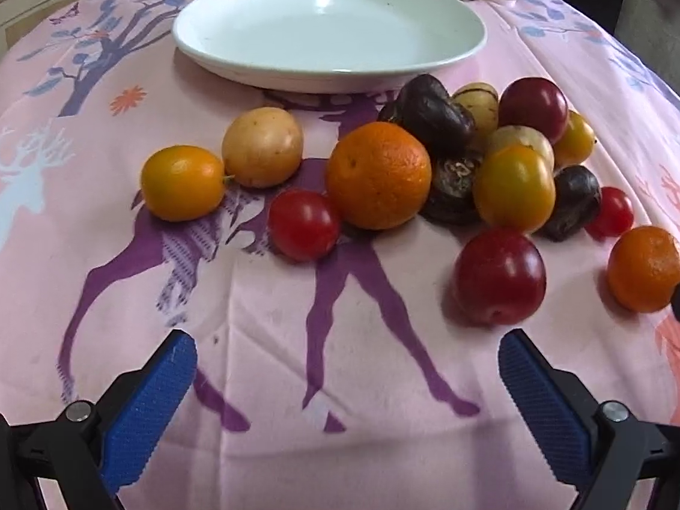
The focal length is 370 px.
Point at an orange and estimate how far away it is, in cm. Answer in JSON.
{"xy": [376, 170], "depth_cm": 14.4}
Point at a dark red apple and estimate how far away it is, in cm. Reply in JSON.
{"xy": [500, 270], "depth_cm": 12.5}
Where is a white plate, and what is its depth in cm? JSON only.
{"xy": [303, 29], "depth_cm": 28.8}
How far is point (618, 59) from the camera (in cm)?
31.6
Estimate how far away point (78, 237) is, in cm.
15.8
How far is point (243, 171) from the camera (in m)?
0.169
